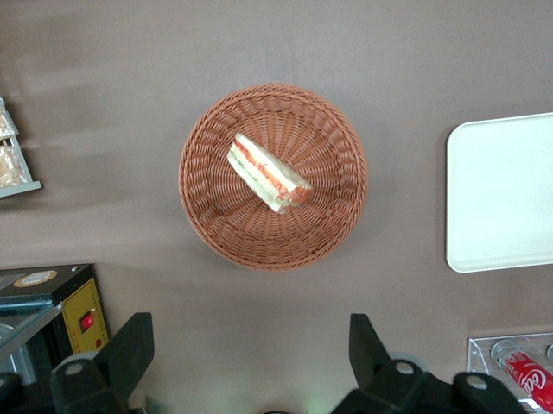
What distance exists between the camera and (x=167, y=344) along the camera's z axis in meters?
0.657

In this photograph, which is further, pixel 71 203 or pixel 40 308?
pixel 71 203

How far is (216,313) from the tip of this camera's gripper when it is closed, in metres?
0.509

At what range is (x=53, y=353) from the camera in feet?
1.673

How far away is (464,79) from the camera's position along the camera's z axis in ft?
1.748

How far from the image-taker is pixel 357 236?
1.967ft

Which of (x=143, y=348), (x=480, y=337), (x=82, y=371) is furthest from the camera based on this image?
(x=480, y=337)

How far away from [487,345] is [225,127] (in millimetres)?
643

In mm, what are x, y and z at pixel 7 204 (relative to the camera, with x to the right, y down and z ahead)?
(-480, -12, 589)

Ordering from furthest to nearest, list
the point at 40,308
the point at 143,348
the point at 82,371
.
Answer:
the point at 40,308
the point at 143,348
the point at 82,371

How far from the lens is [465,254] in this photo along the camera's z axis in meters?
0.605

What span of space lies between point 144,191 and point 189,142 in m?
0.142

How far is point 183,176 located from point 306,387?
1.606 feet

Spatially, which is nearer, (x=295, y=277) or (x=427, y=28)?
(x=427, y=28)

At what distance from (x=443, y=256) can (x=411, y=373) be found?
22.48 inches

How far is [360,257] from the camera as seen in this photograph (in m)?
0.610

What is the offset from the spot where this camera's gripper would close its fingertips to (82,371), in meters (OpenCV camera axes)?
(-0.049, -0.003, -0.061)

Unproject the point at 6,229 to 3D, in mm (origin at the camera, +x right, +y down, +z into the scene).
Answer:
(-491, 33, 600)

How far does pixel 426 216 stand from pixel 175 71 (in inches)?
19.22

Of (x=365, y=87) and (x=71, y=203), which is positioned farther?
(x=71, y=203)

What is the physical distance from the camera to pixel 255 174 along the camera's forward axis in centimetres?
47.9

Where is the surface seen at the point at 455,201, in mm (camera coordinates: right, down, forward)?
(308, -18, 580)

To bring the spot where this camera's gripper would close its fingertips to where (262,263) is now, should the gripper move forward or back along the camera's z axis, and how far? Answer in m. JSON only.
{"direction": "forward", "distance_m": 0.395}

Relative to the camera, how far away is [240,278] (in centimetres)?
62.1

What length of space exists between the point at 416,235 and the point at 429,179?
0.102m

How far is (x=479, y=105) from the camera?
1.779 feet

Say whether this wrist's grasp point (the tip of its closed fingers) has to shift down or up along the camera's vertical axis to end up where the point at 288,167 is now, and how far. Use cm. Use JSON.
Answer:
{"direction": "up", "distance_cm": 11.8}
